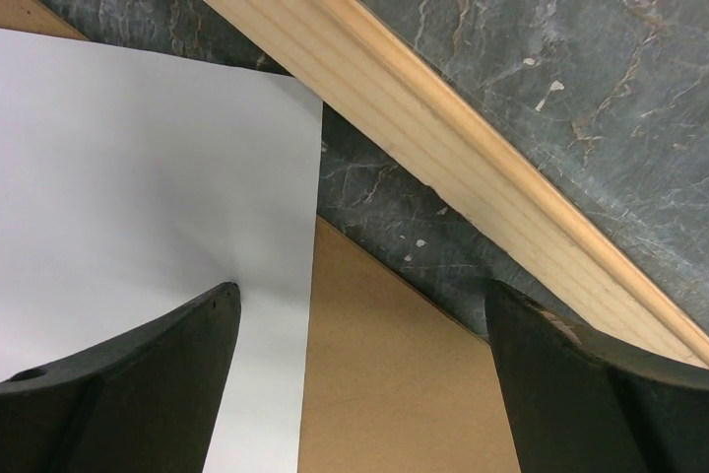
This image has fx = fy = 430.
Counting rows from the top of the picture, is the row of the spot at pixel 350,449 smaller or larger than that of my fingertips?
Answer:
Larger
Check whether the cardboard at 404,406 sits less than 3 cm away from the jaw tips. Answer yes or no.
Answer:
No
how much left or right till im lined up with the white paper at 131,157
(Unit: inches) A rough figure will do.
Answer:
Left by 3 in
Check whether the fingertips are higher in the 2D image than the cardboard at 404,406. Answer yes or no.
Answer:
Yes
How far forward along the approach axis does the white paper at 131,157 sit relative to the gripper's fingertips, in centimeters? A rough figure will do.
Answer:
2 cm
